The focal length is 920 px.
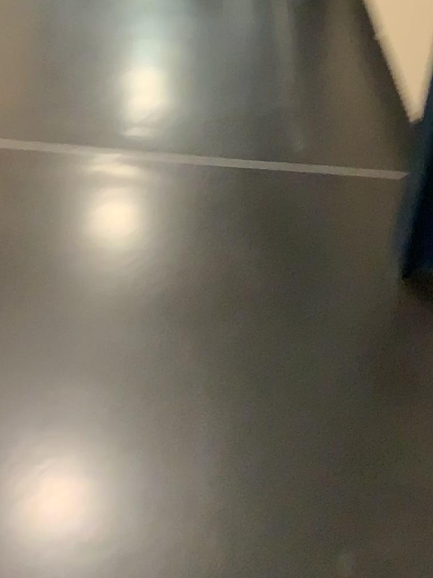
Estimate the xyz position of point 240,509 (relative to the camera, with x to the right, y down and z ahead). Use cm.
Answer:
(5, 43, 186)

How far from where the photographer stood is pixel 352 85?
11.9 feet

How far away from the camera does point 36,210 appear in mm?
2696

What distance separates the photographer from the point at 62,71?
3631 millimetres

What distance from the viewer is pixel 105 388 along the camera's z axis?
2.11m

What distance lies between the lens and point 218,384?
2155mm

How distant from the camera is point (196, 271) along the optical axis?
2519 millimetres

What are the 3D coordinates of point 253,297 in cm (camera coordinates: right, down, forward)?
(10, 2, 244)

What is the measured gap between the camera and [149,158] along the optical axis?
3017mm

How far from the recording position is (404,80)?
119 inches

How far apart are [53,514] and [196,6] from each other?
327cm

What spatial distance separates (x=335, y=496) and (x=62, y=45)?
8.64 feet

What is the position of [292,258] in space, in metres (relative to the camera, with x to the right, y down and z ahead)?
(0.21, -0.09, 2.61)

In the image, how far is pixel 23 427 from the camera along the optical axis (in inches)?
78.4
